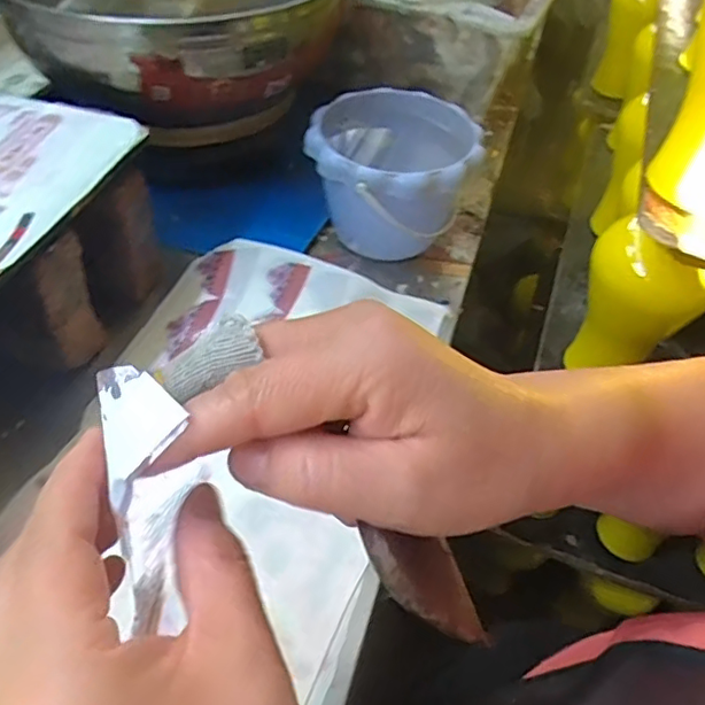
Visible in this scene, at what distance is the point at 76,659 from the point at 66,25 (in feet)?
1.675

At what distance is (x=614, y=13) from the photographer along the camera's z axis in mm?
1057

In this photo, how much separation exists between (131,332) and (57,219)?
0.152m

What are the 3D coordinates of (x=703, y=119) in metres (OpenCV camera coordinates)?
(0.288, -0.191, 0.527)

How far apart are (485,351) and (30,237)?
99.2cm

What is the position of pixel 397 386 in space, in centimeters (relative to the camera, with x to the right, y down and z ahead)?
(1.3, 1.0, 18.2)

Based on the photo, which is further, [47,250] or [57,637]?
[47,250]

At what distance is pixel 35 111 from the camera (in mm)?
519

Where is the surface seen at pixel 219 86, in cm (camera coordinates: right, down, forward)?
(-11.6, -23.3, 56.2)

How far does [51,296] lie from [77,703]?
35.5 cm

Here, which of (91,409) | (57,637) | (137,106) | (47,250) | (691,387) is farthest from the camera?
(137,106)

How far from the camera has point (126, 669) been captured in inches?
6.04

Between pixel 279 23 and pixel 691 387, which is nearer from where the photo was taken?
pixel 691 387

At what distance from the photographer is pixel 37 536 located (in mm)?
169

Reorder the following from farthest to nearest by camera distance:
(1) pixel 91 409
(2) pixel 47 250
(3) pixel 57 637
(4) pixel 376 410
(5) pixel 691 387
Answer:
(1) pixel 91 409, (2) pixel 47 250, (5) pixel 691 387, (4) pixel 376 410, (3) pixel 57 637

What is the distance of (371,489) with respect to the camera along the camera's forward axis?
0.612 feet

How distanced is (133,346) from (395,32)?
19.66 inches

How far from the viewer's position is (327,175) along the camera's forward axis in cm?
55.9

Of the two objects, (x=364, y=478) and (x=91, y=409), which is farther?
(x=91, y=409)

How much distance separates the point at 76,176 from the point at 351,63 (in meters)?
0.475

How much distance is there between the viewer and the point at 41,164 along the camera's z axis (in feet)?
1.547

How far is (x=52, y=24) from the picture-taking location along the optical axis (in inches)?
20.11

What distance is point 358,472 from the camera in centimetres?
18.6
